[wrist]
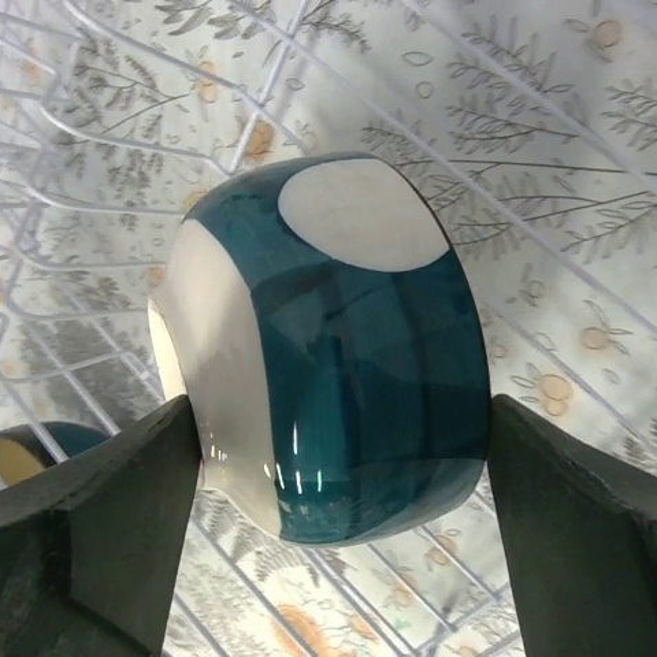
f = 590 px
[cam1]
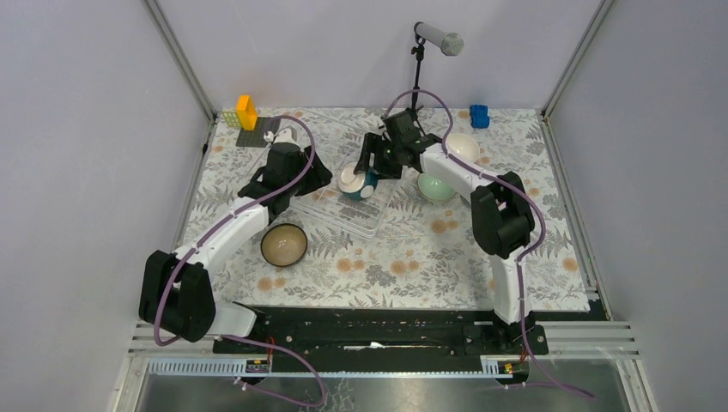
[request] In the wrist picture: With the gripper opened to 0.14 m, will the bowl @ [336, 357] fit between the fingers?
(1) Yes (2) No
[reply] 1
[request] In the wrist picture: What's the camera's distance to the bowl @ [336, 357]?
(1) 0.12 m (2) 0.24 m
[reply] 1
